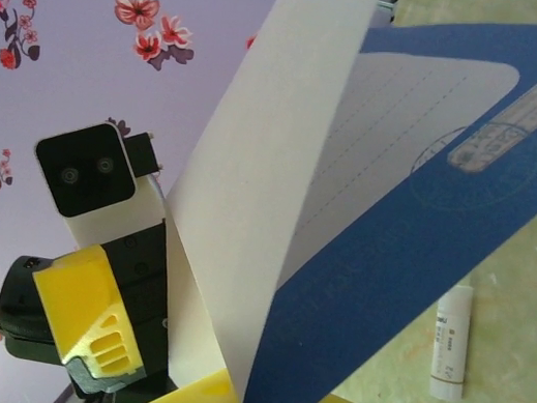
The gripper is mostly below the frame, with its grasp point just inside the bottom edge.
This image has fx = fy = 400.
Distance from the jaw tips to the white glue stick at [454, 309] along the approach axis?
0.212 m ahead.
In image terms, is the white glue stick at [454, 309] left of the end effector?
no
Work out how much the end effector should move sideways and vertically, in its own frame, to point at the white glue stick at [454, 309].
It's 0.181 m right and 0.134 m down.
